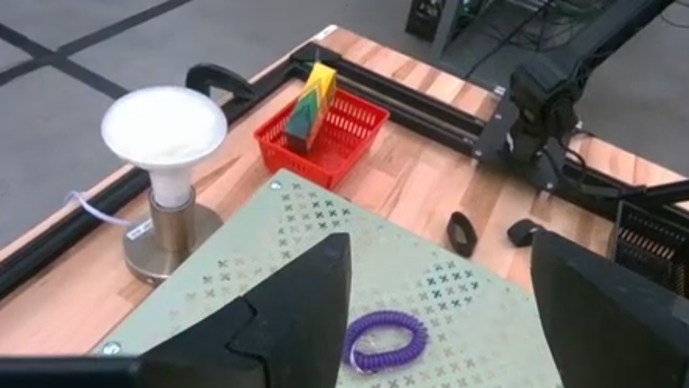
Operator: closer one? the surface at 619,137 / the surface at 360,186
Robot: surface at 360,186
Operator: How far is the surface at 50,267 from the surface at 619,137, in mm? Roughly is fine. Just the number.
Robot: 2428
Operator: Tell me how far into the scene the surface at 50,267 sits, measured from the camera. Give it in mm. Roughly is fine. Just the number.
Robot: 509
